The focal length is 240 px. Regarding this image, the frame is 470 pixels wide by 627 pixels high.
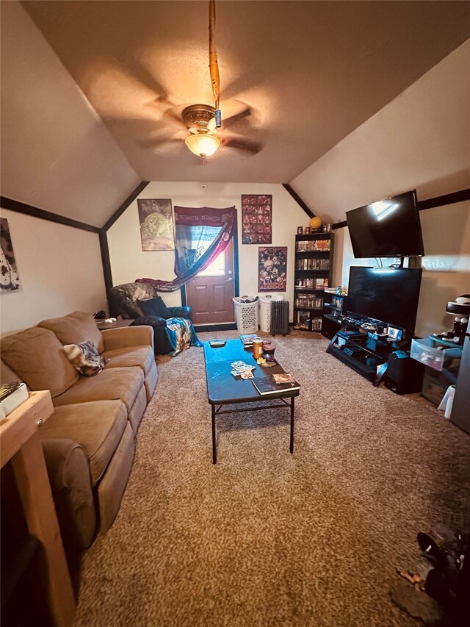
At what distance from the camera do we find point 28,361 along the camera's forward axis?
1644mm

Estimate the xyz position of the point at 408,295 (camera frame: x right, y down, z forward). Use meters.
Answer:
(1.82, -0.18, 2.54)

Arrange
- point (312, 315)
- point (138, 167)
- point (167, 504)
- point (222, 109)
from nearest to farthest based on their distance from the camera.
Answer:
1. point (167, 504)
2. point (222, 109)
3. point (138, 167)
4. point (312, 315)

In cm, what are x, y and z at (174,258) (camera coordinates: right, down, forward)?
(-109, -99, 434)

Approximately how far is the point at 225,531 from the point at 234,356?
50.0 inches

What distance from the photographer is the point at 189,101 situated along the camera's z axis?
2045 mm

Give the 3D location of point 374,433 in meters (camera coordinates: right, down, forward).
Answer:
(1.11, 0.96, 1.94)

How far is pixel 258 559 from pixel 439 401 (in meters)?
2.16

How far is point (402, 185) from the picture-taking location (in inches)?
108

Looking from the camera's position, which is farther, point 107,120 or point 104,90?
point 107,120

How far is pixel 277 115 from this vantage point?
7.51 ft

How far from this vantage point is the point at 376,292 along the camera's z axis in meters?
2.97

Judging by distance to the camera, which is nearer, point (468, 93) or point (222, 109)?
point (468, 93)

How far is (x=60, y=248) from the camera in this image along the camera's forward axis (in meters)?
2.74

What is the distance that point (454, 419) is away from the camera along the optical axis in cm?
202

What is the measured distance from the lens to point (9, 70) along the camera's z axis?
1.40 m

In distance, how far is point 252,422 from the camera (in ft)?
6.93

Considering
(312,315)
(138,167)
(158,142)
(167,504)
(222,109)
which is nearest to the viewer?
(167,504)

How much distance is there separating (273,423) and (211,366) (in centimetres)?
72

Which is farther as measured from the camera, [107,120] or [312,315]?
[312,315]

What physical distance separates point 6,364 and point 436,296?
385 cm

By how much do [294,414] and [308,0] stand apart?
108 inches

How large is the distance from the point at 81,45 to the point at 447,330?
3833 mm
